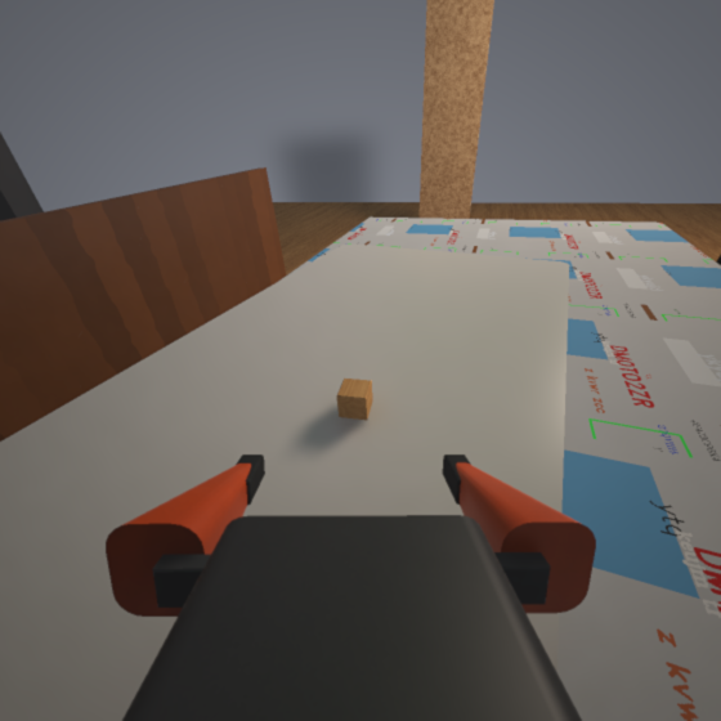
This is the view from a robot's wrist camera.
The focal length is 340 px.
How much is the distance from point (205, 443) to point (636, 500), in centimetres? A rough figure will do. 29 centimetres
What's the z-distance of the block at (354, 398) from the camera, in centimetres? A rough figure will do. 26 centimetres
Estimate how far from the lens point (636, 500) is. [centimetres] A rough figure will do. 20 centimetres
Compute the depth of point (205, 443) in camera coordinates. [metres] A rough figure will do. 0.26 metres
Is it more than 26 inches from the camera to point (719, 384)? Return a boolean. false
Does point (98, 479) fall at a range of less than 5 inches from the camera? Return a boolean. false
